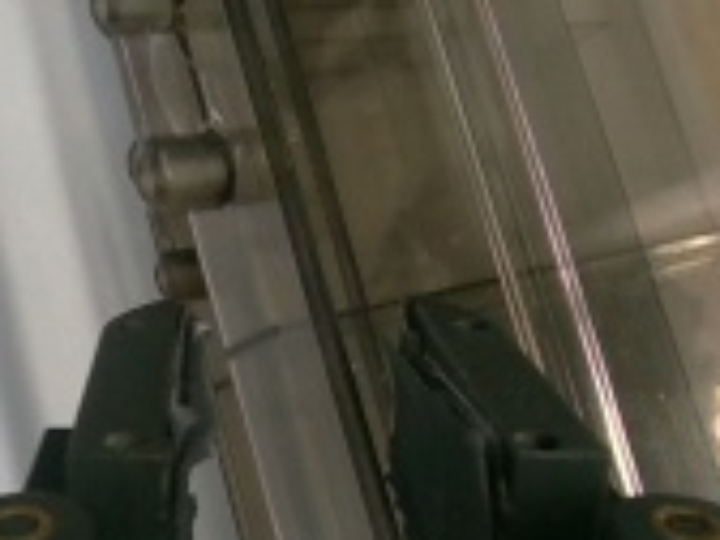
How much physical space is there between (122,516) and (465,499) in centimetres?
3.0

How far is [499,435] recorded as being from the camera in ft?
0.26

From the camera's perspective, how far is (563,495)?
77 millimetres

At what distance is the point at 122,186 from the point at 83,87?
2.5 centimetres

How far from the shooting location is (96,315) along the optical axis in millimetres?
199

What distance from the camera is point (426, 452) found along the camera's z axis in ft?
0.30

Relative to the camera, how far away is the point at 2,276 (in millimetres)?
191

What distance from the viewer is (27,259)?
195 mm

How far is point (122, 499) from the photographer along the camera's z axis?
73mm

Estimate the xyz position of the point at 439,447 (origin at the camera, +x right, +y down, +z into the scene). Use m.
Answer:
(0.007, 0.017, 0.088)

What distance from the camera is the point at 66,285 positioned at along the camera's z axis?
0.20 meters

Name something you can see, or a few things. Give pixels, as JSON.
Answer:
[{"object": "organizer box", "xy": [636, 199]}]

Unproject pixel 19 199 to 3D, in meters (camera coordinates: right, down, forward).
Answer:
(-0.075, -0.016, 0.198)
